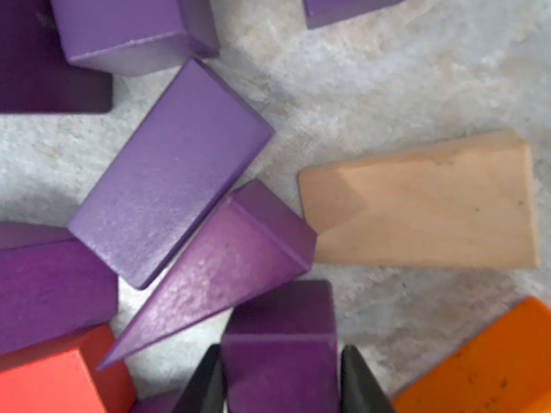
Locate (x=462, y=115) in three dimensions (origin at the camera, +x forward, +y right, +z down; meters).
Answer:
(0.092, 0.053, -0.024)

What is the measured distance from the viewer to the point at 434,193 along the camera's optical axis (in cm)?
8.0

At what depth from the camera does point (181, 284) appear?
0.09 meters

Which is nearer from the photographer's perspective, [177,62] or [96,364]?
[177,62]

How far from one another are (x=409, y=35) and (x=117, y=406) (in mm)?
138

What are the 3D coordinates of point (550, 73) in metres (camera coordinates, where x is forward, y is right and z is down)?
(0.087, 0.075, -0.034)

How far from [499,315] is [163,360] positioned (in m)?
0.11

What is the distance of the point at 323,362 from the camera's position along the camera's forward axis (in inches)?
3.38

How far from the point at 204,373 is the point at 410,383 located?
0.225ft

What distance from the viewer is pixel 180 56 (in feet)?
0.29

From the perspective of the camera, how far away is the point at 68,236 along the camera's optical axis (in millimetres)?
106

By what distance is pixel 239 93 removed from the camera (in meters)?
0.10

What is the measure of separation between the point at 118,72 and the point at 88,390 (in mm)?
87

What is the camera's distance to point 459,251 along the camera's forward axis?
0.273 ft

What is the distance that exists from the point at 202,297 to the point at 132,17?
0.211 feet

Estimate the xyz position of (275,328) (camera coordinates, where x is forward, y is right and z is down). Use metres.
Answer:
(0.089, 0.000, 0.028)

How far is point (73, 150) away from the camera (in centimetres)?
10.6

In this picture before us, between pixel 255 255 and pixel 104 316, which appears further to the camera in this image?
pixel 104 316

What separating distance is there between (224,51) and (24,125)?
0.07 m

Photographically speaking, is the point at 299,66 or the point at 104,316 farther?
the point at 104,316

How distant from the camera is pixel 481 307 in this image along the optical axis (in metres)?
0.10
